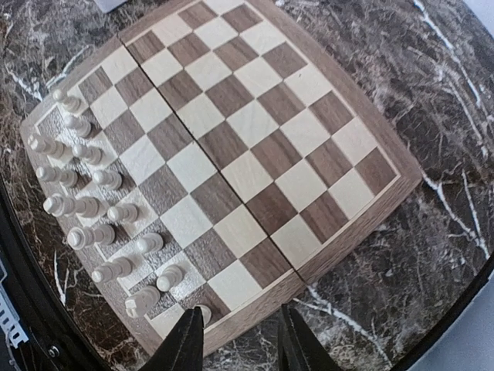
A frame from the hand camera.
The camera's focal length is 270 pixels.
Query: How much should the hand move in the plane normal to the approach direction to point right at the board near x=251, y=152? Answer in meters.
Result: right 0.008 meters, up 0.024 meters
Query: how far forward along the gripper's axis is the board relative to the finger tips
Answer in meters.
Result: 0.130 meters
